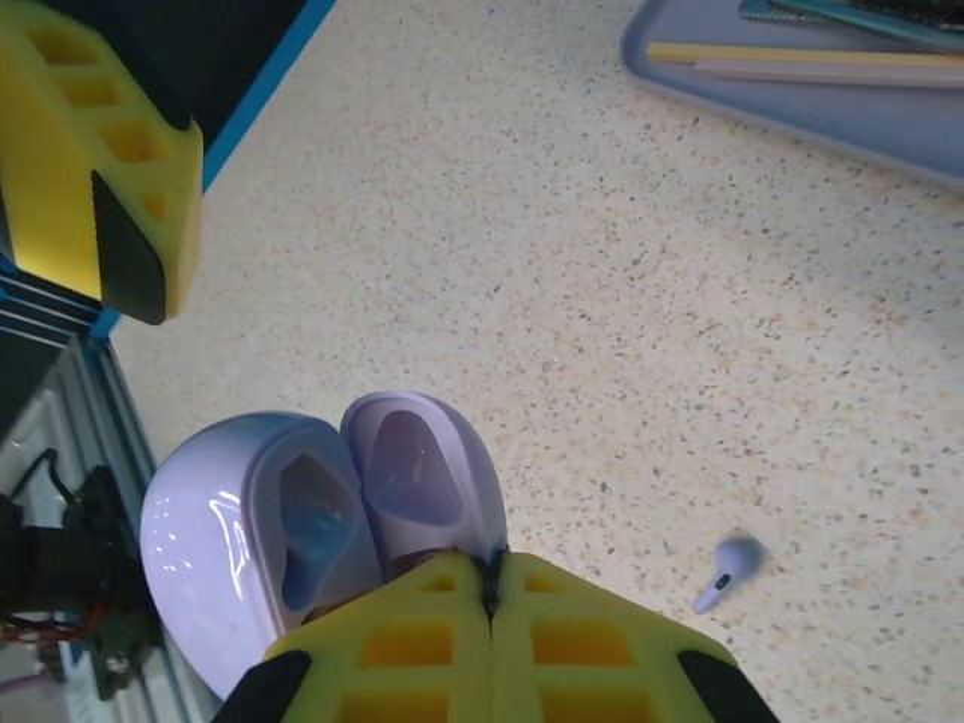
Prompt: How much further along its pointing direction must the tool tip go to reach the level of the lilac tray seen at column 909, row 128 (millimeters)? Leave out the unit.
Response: 204

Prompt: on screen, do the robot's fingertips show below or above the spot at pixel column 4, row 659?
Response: above

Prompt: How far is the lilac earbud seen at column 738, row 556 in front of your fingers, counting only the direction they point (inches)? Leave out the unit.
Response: 4.3

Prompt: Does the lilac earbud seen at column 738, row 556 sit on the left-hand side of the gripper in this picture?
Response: no

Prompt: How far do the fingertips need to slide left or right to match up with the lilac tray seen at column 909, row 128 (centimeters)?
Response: 18.1 right

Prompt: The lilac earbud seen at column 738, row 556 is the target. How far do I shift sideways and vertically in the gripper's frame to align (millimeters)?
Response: 100 right / 99 down

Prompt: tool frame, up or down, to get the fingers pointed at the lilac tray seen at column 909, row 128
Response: up

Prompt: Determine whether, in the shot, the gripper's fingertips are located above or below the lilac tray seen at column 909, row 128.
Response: below

